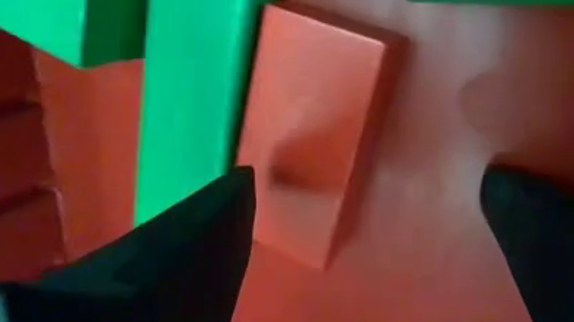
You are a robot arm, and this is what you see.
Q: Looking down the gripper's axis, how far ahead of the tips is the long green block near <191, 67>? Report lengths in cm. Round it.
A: 2 cm.
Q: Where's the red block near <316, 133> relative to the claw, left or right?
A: Hmm, left.
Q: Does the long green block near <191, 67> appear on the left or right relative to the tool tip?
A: Going by the photo, left.
